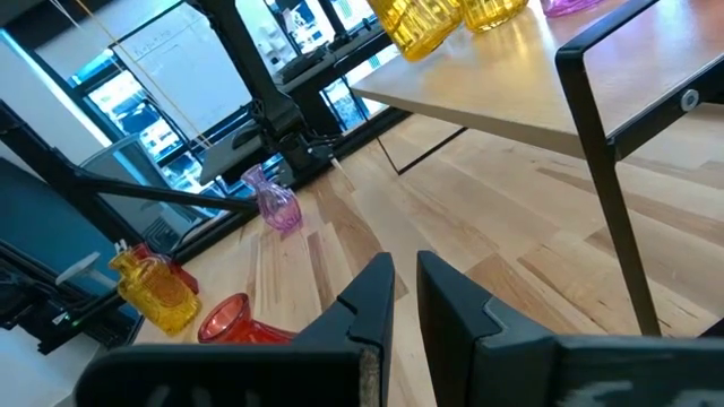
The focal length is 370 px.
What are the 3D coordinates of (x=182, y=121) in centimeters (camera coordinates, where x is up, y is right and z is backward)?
(74.9, -169.5, -330.0)

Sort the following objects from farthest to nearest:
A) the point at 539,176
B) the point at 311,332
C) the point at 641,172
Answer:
1. the point at 539,176
2. the point at 641,172
3. the point at 311,332

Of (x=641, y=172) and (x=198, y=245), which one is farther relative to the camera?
(x=198, y=245)

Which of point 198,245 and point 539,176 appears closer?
point 539,176

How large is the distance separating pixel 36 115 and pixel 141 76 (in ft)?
2.647

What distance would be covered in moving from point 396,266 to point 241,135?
42.91 inches

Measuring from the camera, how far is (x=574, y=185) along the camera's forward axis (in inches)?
13.25

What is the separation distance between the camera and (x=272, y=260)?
54.0cm

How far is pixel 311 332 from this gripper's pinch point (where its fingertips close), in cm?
5.2

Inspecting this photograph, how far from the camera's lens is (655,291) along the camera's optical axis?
0.224 metres

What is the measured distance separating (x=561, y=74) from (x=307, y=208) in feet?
1.787

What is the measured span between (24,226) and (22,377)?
1.016 m

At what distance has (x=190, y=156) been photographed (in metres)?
3.407

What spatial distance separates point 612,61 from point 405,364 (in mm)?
232

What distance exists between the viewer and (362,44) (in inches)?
43.53

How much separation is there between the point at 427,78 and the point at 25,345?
3510 mm

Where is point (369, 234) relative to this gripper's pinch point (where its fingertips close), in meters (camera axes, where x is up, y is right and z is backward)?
(-0.019, -0.011, -0.348)

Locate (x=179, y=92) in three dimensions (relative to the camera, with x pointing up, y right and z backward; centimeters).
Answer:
(98.3, -166.9, -319.0)

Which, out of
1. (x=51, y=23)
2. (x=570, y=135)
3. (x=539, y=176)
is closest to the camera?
(x=570, y=135)

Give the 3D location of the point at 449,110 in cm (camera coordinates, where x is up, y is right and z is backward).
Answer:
(5.8, 4.9, -22.7)

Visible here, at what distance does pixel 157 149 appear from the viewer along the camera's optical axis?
133.09 inches

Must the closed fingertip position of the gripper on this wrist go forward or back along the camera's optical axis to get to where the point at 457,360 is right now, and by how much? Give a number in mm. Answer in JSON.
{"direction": "back", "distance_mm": 41}

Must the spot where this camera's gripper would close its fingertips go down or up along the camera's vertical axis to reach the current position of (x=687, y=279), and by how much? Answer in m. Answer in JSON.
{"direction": "down", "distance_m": 0.027}

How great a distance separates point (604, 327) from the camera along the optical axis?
223 millimetres

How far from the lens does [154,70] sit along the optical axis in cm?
309.4

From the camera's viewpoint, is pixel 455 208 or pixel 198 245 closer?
pixel 455 208

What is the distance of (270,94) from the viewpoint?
652 millimetres
